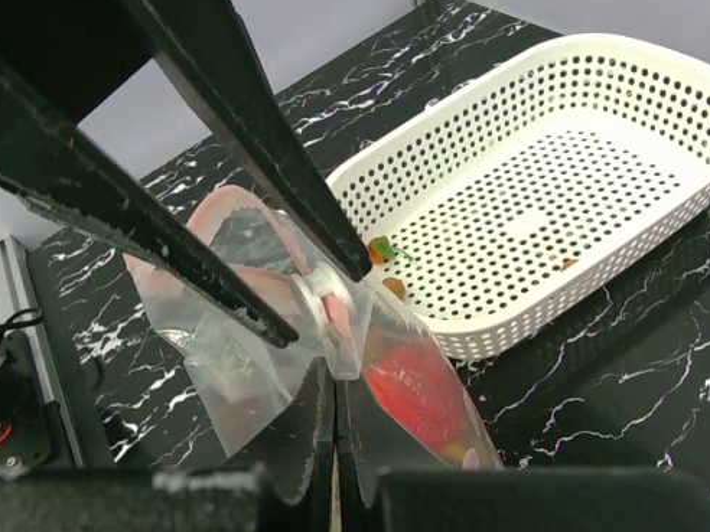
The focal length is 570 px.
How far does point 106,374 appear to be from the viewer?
0.57 metres

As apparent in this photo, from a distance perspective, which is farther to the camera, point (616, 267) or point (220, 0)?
point (616, 267)

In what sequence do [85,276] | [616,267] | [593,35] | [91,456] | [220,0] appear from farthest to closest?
[85,276] → [593,35] → [91,456] → [616,267] → [220,0]

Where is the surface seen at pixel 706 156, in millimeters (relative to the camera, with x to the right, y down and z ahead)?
(315, -98, 515)

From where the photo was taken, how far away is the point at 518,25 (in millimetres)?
778

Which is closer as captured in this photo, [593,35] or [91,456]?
[91,456]

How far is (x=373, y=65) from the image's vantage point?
31.95 inches

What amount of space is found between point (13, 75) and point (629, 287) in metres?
0.48

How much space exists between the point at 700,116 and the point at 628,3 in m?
0.20

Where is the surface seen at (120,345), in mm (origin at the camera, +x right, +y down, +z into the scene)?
(-251, 85, 593)

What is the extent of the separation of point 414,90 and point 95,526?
76.1 cm

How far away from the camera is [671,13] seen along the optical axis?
1.976 ft

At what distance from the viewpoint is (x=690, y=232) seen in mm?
495

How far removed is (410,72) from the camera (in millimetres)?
775

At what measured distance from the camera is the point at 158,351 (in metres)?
0.57

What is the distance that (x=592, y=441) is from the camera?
40.3 centimetres

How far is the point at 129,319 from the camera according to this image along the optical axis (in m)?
0.61

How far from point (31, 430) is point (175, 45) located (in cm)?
56.2

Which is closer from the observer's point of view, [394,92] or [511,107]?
[511,107]

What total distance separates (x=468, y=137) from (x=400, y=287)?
0.18m

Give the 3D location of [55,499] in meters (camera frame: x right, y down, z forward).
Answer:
(-0.018, 0.014, 0.032)

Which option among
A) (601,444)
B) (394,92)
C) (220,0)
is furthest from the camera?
(394,92)
